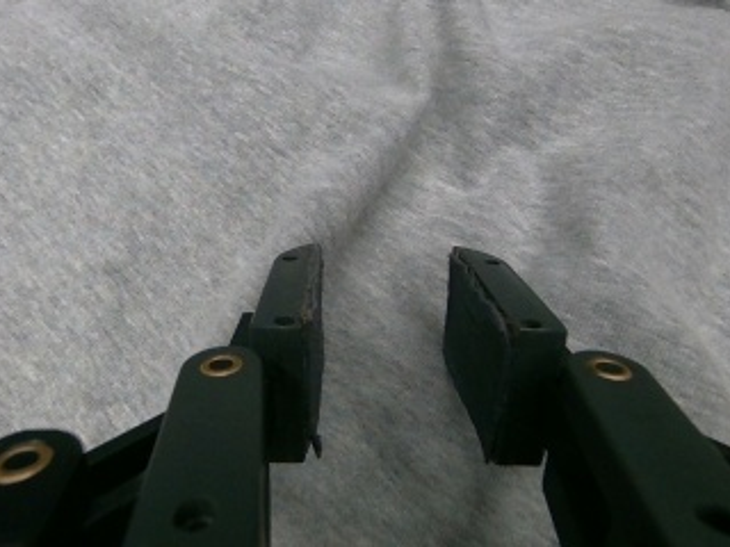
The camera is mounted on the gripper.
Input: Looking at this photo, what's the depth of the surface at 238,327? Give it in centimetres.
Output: 8.7 cm
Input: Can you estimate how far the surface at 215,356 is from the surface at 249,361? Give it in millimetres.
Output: 5 mm
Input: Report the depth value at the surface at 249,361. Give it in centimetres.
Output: 6.9 cm
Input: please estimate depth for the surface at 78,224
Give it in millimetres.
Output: 104 mm
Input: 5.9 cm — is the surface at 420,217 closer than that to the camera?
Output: No
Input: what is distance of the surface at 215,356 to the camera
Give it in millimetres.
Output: 70 mm
